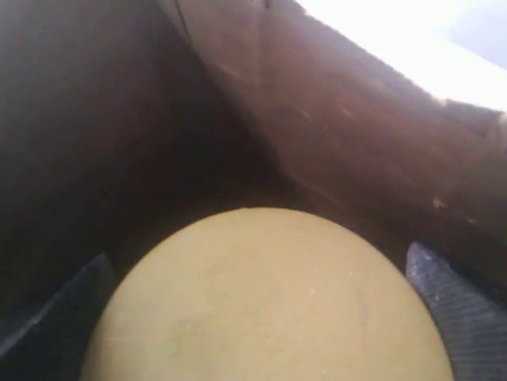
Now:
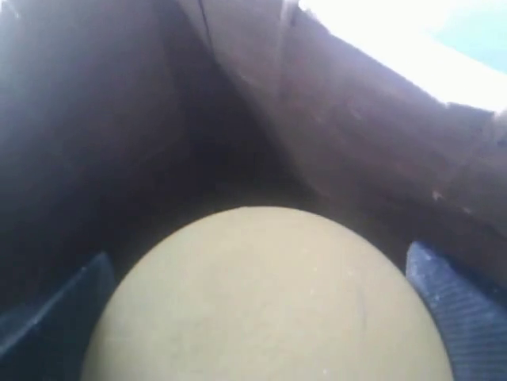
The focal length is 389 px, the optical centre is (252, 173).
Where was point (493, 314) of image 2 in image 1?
on the gripper
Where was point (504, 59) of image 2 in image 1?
out of view
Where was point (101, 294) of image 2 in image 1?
on the gripper
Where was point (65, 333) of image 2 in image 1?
on the gripper
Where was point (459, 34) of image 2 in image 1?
[471, 37]
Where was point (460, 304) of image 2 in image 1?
on the gripper
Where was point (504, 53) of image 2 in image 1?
out of view
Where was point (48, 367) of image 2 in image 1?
on the gripper
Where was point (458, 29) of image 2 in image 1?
[470, 32]
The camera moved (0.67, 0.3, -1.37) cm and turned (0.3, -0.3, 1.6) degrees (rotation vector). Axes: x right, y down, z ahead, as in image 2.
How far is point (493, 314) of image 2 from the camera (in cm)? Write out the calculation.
Same point in image 1: it moves with the camera, so can't triangulate
Depth by eye ≈ 8.3 cm
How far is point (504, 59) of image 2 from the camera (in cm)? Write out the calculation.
Same point in image 1: out of view, so can't triangulate
Depth by eye ≈ 52.3 cm
